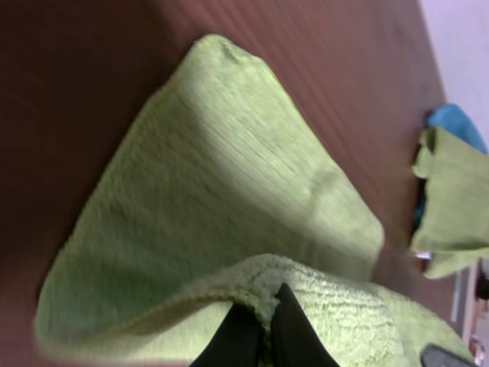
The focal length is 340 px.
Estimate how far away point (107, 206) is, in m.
0.142
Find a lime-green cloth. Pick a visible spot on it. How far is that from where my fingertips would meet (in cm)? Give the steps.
Where the fingertips would meet: pixel (260, 299), depth ≈ 9.5 cm
Lime-green cloth: pixel (457, 231), depth ≈ 51.7 cm
Forward = object depth − fingertip depth = 51.7 − 9.5 = 42.2 cm
Right of the fingertips ≈ 29.7 cm
Down from the fingertips ≈ 4.6 cm
Total distance = √(forward² + right² + down²) = √(42.2² + 29.7² + 4.6²) = 51.8 cm
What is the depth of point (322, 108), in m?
0.285
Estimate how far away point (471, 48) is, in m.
0.553
